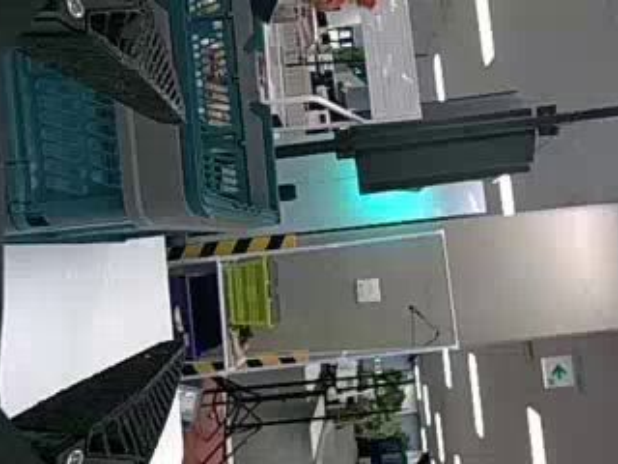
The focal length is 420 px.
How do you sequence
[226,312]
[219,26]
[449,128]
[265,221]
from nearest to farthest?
[265,221] < [219,26] < [449,128] < [226,312]

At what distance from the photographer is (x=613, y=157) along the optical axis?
2.347m

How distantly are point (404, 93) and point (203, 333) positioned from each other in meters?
1.416

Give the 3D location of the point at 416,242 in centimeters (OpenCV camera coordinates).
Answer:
(60.0, 6.0, 229.3)

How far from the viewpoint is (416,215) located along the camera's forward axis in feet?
7.784

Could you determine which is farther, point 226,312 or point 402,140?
point 226,312

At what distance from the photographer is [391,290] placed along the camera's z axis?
7.521 feet

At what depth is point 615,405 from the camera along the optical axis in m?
2.548

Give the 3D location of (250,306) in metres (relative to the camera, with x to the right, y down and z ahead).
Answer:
(-0.279, 0.360, 2.075)

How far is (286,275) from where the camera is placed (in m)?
2.392

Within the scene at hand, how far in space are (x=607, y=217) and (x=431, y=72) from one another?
5.240 m

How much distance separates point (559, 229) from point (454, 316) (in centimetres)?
77.6

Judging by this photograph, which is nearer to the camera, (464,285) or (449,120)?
(449,120)

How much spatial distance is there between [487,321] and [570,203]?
1.326 meters

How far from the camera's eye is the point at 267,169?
61.9 cm

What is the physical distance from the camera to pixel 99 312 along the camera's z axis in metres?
0.588

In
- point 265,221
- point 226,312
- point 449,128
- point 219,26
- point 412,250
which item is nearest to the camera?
point 265,221

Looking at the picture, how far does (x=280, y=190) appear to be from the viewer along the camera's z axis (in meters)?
1.914

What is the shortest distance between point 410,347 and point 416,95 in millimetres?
1330

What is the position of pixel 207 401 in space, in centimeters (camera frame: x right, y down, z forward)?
(-66.2, 111.9, 285.5)

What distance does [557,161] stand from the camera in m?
3.028

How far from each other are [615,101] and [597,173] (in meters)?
0.451

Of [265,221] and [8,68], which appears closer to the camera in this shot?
[8,68]
